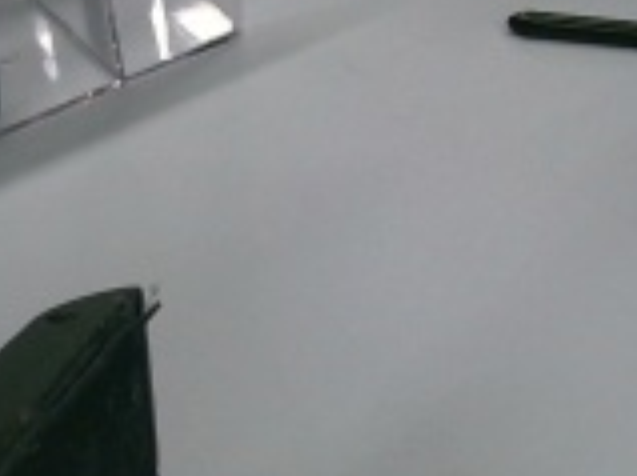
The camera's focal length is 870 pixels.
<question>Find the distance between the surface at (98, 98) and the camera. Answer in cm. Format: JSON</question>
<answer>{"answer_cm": 24.4}</answer>
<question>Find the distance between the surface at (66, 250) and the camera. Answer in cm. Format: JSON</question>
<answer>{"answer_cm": 20.7}</answer>
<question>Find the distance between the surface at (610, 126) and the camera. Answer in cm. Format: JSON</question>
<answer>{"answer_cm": 24.3}</answer>
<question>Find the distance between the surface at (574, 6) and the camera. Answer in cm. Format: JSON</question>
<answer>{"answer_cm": 28.2}</answer>
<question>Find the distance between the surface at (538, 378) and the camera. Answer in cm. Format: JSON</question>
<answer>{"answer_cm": 18.5}</answer>
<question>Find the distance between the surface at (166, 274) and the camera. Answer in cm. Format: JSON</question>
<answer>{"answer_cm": 20.3}</answer>
